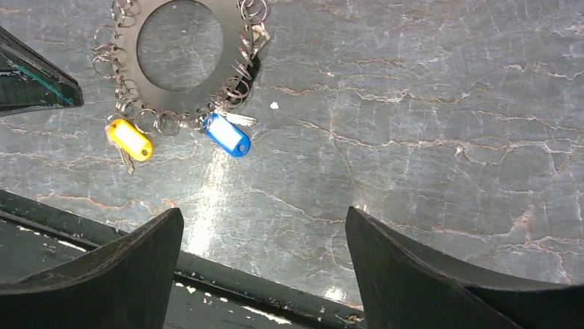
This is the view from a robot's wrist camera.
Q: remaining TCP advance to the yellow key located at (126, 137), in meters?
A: 0.141 meters from the fingertips.
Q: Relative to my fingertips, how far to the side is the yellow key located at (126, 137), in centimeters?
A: Maybe 13.0 centimeters to the left.
